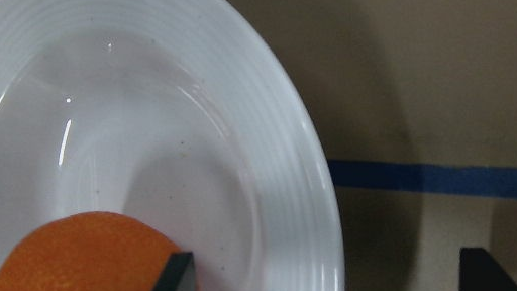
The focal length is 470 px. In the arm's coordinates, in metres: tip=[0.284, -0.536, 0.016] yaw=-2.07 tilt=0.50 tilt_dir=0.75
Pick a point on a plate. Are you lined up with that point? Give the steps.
Plate: pixel (122, 91)
Spot straight below the gripper: (324, 263)
Gap right in the image: about -0.097 m
Gap up in the image: about 0.062 m
Image right, in the arm's axes = (cos(yaw), sin(yaw)) = (cos(-2.07), sin(-2.07)) = (-0.479, -0.878)
Image up, in the arm's axes = (-sin(yaw), cos(yaw)) = (0.878, -0.479)
Move = gap right * image right + gap up * image up = -0.097 * (-0.479, -0.878) + 0.062 * (0.878, -0.479) = (0.101, 0.055) m
Target = tip + move = (0.284, -0.536) + (0.101, 0.055) = (0.385, -0.481) m
Length of the move = sqrt(0.101^2 + 0.055^2) = 0.115 m
Lined up (within 0.02 m)? 0.115 >= 0.02, so no
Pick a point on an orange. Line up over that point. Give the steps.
Orange: pixel (91, 265)
Spot straight below the gripper: (324, 263)
Gap right in the image: about -0.071 m
Gap up in the image: about 0.001 m
Image right, in the arm's axes = (cos(yaw), sin(yaw)) = (cos(-2.07), sin(-2.07)) = (-0.479, -0.878)
Image up, in the arm's axes = (-sin(yaw), cos(yaw)) = (0.878, -0.479)
Move = gap right * image right + gap up * image up = -0.071 * (-0.479, -0.878) + 0.001 * (0.878, -0.479) = (0.035, 0.062) m
Target = tip + move = (0.284, -0.536) + (0.035, 0.062) = (0.319, -0.474) m
Length of the move = sqrt(0.035^2 + 0.062^2) = 0.071 m
Lined up before moving (within 0.02 m)? 0.071 >= 0.02, so no
